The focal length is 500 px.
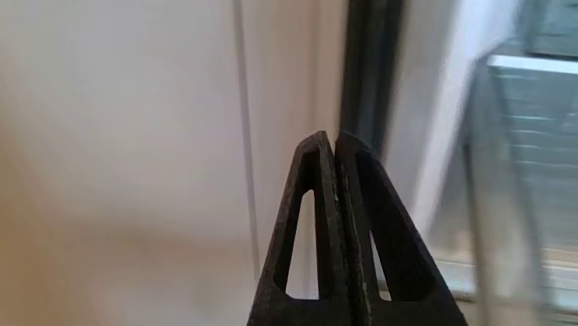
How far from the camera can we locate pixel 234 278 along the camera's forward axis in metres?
0.50

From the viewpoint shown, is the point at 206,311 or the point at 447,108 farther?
the point at 206,311

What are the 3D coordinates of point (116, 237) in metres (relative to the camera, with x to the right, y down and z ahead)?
(-0.167, 0.072, 0.486)

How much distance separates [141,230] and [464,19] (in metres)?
0.34

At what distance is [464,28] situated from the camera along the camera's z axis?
28.8 centimetres

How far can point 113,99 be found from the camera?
0.38 meters

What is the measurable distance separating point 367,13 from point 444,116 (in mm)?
85

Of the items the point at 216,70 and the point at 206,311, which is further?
the point at 206,311

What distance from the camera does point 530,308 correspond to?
28.2cm

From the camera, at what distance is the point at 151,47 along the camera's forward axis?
343 mm

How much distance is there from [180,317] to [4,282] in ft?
0.70

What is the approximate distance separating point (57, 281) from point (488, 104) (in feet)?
1.57

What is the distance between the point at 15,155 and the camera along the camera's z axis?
435 mm

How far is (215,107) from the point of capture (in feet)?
1.21

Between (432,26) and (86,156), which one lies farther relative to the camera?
(86,156)

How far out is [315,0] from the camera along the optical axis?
0.30 metres

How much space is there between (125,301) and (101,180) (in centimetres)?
18.4

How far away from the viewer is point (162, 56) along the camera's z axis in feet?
1.14

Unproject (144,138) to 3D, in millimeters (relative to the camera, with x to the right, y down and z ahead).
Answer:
(-114, -20, 398)

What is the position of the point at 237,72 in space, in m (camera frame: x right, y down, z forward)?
(-0.035, -0.062, 0.346)

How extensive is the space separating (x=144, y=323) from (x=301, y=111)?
1.189 ft
